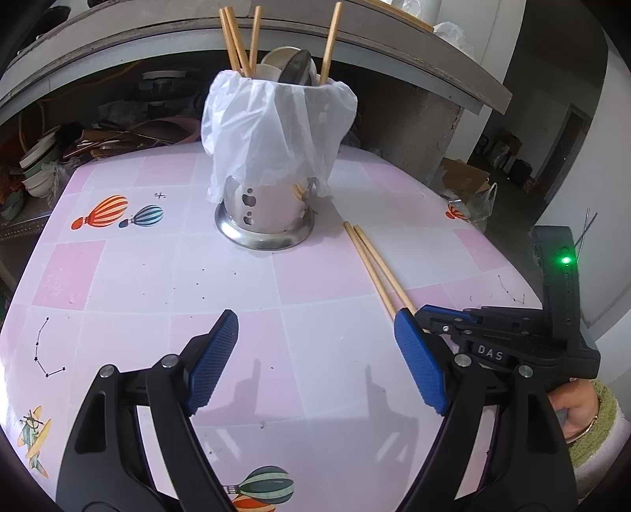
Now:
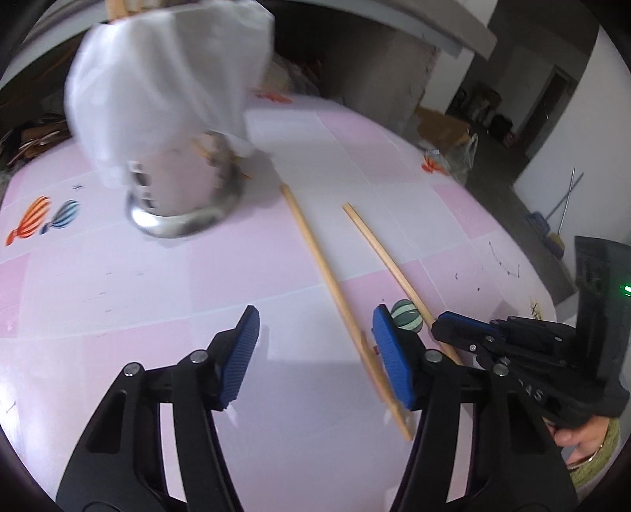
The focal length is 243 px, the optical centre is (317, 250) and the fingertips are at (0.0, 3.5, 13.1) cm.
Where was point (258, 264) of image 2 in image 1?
[328, 276]
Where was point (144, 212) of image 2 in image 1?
[233, 227]
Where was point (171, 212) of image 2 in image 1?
[261, 230]
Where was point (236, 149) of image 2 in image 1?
[321, 191]
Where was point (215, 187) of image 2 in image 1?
[299, 217]
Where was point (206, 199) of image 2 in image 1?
[291, 225]
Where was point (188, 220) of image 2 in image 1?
[268, 239]
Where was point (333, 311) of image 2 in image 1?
[383, 313]
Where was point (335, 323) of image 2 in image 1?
[383, 322]
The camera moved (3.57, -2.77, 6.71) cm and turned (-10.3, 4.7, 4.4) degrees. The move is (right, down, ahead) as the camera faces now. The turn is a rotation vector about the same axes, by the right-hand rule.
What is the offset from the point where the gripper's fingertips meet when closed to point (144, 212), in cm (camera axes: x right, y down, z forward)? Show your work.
Same point in image 1: (233, 227)
Lens distortion: too large to triangulate
Estimated depth ≈ 16.1 cm
Right of the camera ≈ -14.2 cm
Down from the camera ≈ -3.1 cm
From the fingertips = (right, down, depth) - fingertips = (-14.2, -3.1, 16.1) - (0.0, 3.5, 13.1) = (-14.2, -6.6, 3.0) cm
Is that point where the fingertips would close? no
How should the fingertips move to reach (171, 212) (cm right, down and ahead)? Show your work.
Same point in image 1: (261, 230)
Lens distortion: too large to triangulate
Estimated depth ≈ 16.3 cm
Right of the camera ≈ -11.3 cm
Down from the camera ≈ -3.0 cm
From the fingertips = (right, down, depth) - fingertips = (-11.3, -3.0, 16.3) - (0.0, 3.5, 13.1) = (-11.3, -6.5, 3.2) cm
Is that point where the fingertips would close? no
